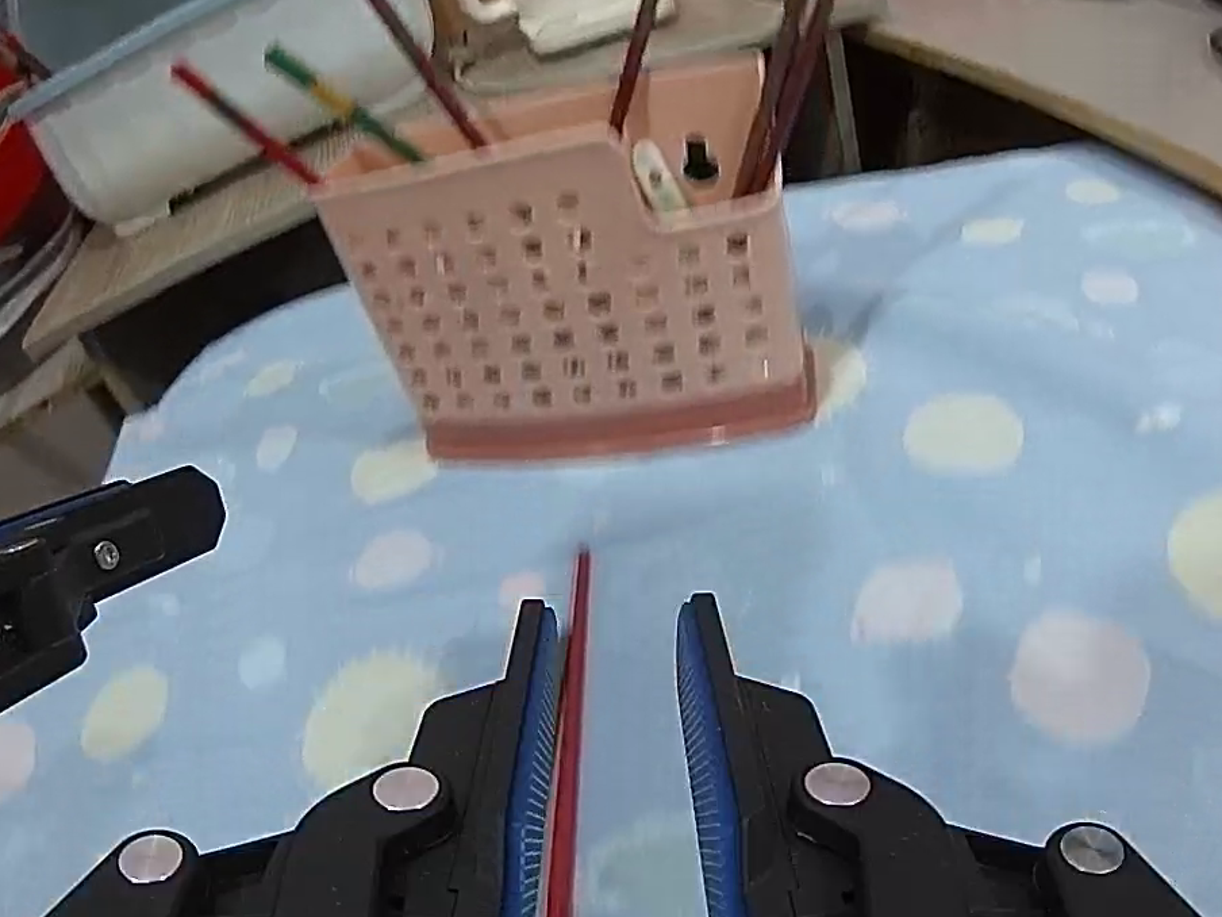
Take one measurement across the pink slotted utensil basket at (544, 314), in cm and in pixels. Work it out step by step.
Real size ≈ 15.7 cm
Opposite edges: (533, 97), (593, 454)
Apparent size = √((593 − 533)² + (454 − 97)²) = 362 px
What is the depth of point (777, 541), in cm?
30.4
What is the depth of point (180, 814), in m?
0.267
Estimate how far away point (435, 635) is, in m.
0.312
